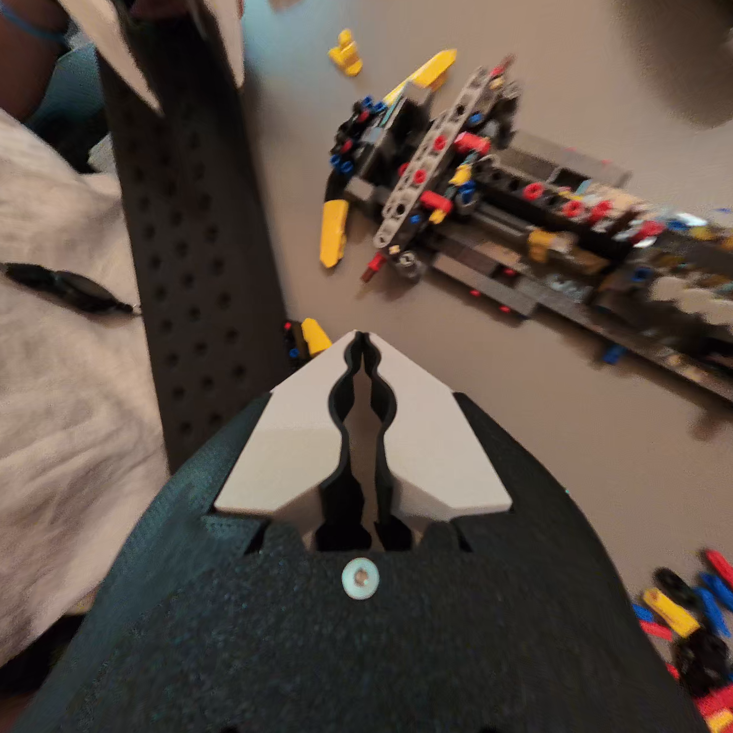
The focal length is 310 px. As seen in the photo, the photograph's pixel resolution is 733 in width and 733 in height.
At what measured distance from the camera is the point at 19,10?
0.241 metres

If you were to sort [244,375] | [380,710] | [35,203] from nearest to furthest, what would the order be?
[380,710]
[244,375]
[35,203]

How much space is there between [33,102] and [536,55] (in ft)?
1.412

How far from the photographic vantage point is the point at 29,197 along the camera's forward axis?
7.89 inches

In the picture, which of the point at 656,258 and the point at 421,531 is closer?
the point at 421,531

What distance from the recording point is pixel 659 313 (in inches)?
4.92

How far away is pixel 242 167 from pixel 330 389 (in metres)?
0.174

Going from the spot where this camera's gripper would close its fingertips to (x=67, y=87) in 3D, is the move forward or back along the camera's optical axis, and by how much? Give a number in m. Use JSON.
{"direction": "forward", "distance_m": 0.148}

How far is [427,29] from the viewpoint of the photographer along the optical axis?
17.0cm

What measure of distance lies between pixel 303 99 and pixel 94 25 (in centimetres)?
11.0

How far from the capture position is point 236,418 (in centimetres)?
8.6

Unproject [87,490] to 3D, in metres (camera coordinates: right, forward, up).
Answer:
(-0.178, 0.196, -0.079)

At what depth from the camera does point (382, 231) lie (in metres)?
0.147

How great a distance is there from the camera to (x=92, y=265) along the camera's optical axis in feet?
0.739

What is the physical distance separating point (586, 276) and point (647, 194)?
44mm

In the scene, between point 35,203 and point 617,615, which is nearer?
point 617,615

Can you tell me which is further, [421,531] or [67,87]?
[67,87]

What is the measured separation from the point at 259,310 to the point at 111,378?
5.05 inches

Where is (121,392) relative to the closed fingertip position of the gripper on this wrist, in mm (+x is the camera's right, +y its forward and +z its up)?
(-171, 63, -33)

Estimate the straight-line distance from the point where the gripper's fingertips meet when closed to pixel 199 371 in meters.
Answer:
0.105

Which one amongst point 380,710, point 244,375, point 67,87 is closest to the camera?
point 380,710

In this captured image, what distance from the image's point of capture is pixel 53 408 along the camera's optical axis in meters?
0.184

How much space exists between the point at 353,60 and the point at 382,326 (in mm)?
157

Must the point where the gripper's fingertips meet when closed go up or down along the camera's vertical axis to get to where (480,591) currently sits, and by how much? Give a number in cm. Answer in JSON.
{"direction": "down", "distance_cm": 5.0}

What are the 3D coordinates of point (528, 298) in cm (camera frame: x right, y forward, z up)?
(7.4, 14.2, 3.1)

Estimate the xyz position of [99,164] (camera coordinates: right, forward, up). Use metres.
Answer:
(-0.307, 0.353, 0.232)

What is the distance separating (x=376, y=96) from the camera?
178 millimetres
